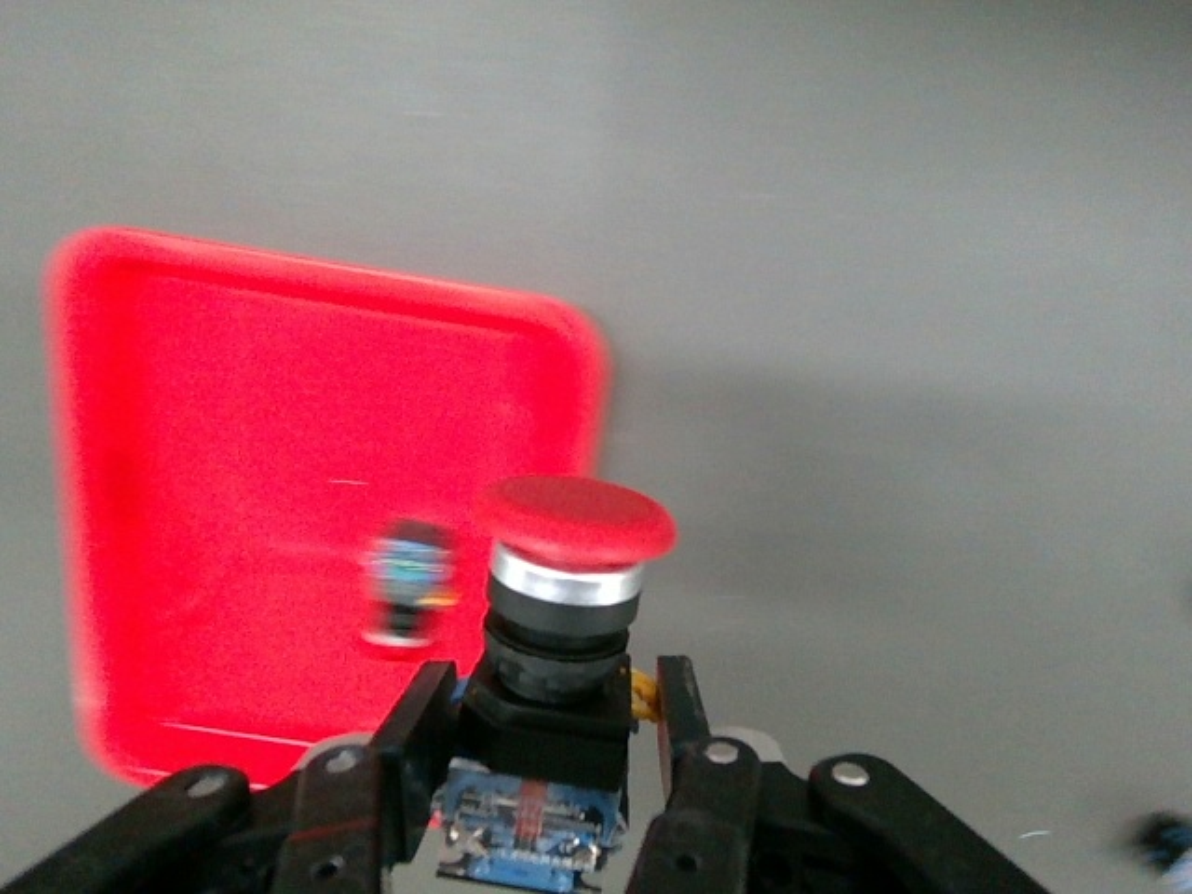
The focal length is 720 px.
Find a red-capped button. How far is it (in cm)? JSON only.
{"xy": [568, 522], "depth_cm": 14.6}
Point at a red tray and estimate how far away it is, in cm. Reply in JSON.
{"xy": [257, 405], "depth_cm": 39.1}
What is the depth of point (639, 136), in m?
0.349
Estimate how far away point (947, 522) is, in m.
0.411
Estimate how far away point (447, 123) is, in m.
0.348
